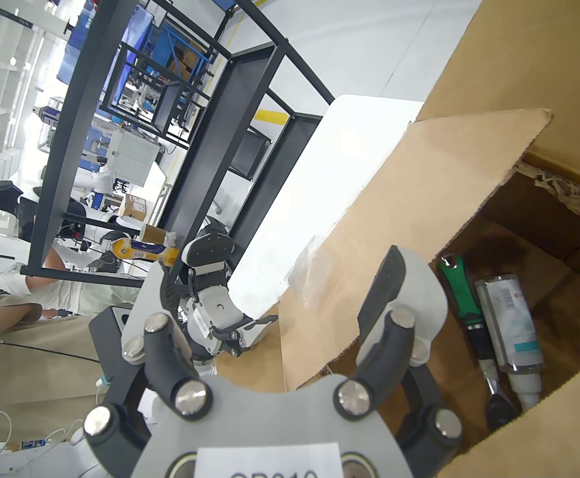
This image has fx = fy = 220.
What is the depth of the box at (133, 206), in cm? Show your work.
Actual size: about 17.4 cm
Opposite edges: (121, 204), (146, 210)
Size in pixels = sqrt((146 - 121)^2 + (210 - 204)^2) = 26 px
Depth = focal length * actual size / size in pixels = 220 * 17.4 / 26 = 147.2 cm
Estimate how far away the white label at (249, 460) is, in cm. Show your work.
Actual size: about 3.5 cm
Opposite edges: (196, 460), (340, 460)
Size in pixels = 340 - 196 = 144 px
Depth = focal length * actual size / size in pixels = 220 * 3.5 / 144 = 5.3 cm
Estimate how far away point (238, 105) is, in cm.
65.3
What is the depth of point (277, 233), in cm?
53.9
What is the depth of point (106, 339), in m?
0.20
